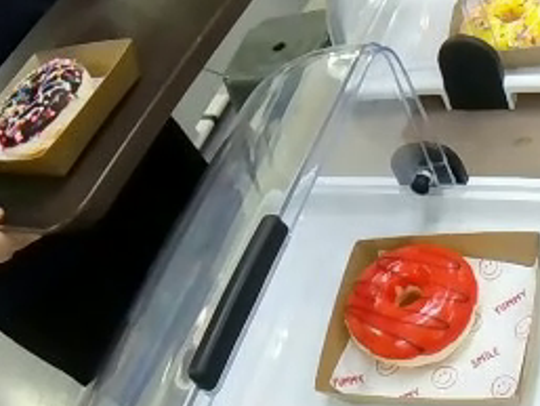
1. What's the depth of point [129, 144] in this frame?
roughly 20.5 inches
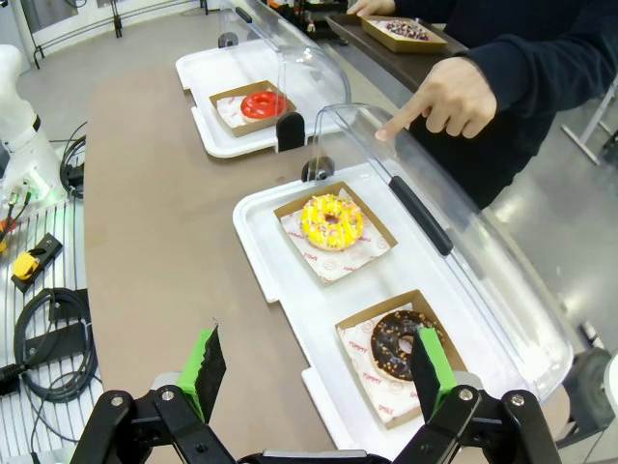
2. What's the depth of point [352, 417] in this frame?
roughly 14.9 inches
